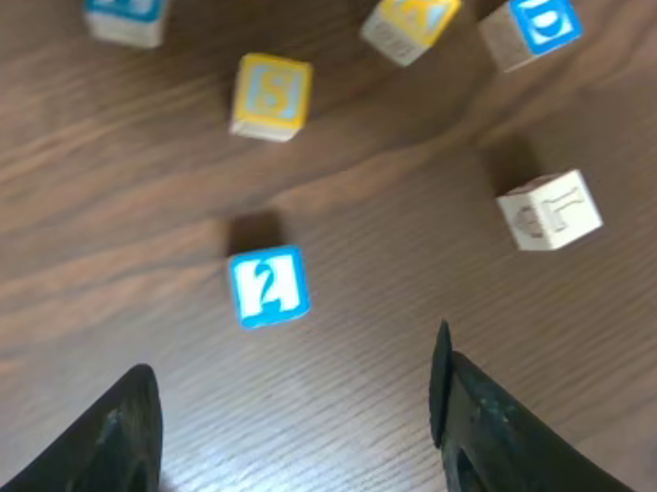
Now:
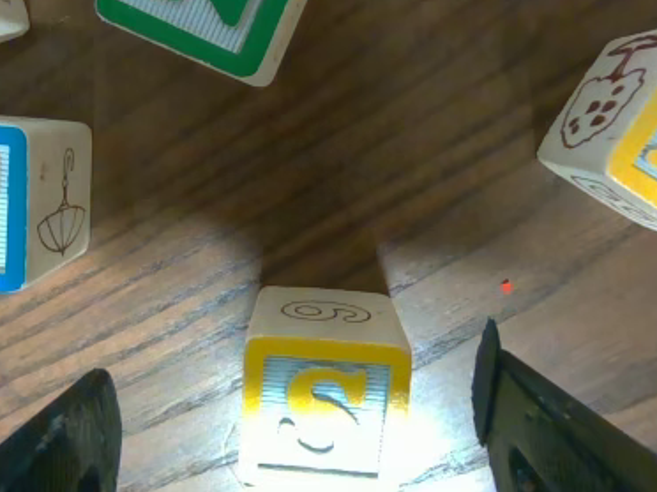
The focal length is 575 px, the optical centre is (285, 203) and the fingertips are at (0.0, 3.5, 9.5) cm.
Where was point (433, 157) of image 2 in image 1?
[317, 29]
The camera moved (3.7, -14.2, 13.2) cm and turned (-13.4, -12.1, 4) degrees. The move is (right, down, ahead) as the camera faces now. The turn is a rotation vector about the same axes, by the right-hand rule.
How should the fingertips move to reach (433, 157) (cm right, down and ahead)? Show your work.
Match in image 1: (317, 29)
Lens distortion: small
With the camera's turn undone = (317, 29) rotated by (13.4, 12.1, -4) degrees = (434, -149)
Disparity in y = -149 - 157 = -306 px
Pixels from centre = -149 - 203 = -352 px
Depth = (focal length * move down - pixels from centre * move ahead) / disparity = (575 * (-14.2) - (-352) * 13.2) / (-306) = (-8165 - (-4646.4)) / (-306) = -3518.6 / (-306) = 11.5 cm
Right of the camera = (x - centre x) * depth / focal length = (433 - 285) * 11.5 / 575 = 3.0 cm
Down from the camera = (y - centre y) * depth / focal length = (157 - 203) * 11.5 / 575 = -0.9 cm
From the fingertips = (right, down, depth) - fingertips = (3.0, -0.9, 11.5) - (0.0, 3.5, 9.5) = (3.0, -4.4, 2.0) cm
Is that point where the fingertips would close? no
